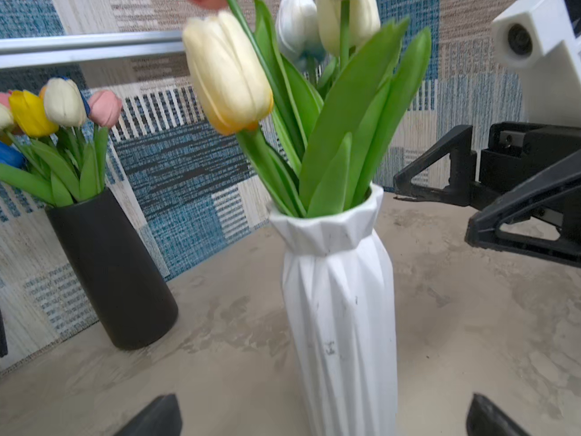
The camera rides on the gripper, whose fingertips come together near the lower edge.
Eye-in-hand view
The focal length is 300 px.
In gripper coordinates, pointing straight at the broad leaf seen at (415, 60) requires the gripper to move up.
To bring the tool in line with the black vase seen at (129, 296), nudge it left.
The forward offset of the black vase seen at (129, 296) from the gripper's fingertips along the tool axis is 28.1 cm.
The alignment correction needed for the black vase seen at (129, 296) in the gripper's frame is 25.8 cm left and 16.4 cm down.
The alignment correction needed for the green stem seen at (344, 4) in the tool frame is 1.5 cm right and 11.9 cm up.
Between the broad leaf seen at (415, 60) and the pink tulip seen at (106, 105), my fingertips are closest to the broad leaf.
